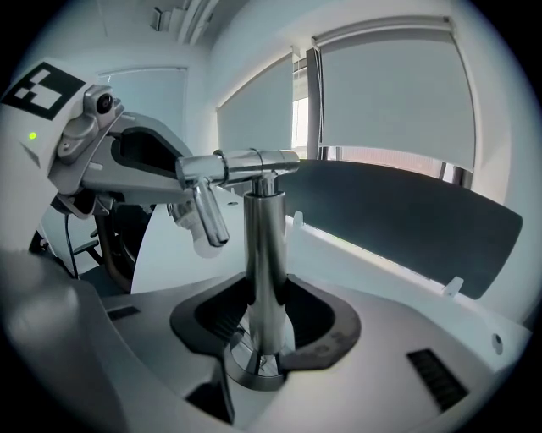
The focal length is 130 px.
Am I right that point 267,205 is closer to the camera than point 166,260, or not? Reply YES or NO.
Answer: YES
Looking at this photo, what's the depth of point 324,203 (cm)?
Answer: 39.6
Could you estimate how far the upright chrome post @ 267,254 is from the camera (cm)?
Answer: 7.6
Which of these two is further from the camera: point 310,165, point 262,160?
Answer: point 310,165
